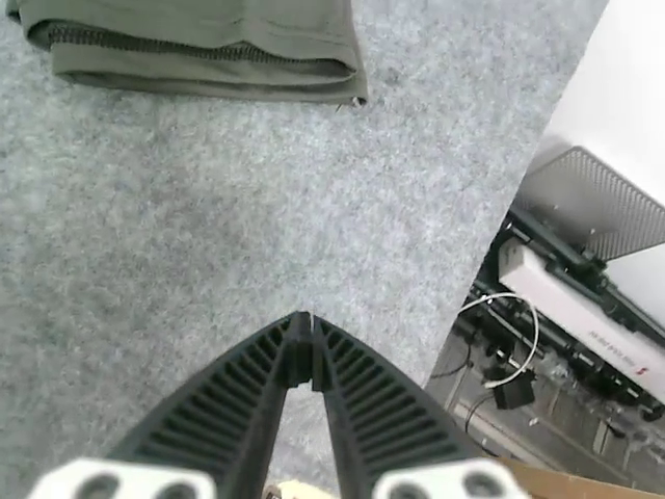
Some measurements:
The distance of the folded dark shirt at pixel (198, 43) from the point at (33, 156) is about 3.4in.
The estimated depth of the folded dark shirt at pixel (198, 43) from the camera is 8.1in.
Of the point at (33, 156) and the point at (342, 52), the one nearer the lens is the point at (33, 156).
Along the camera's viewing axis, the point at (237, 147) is 8.9in out.
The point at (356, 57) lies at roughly 9.6in from the camera.
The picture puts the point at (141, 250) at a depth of 8.0in.
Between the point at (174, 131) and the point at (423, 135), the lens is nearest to the point at (174, 131).
